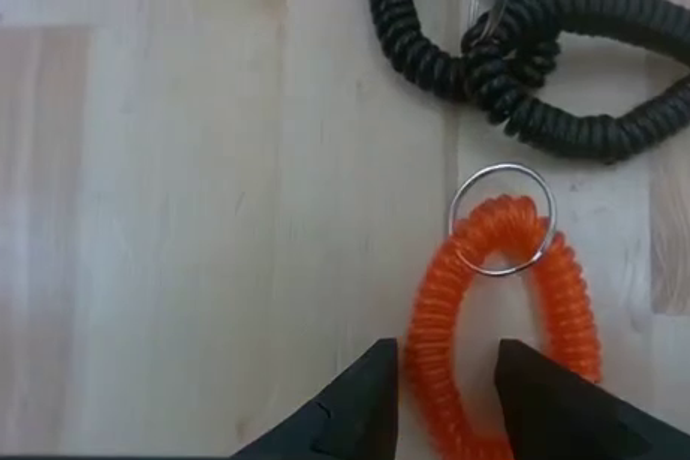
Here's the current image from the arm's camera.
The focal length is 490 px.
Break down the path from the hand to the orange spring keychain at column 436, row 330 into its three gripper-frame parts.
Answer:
0.004m to the left / 0.007m up / 0.002m back
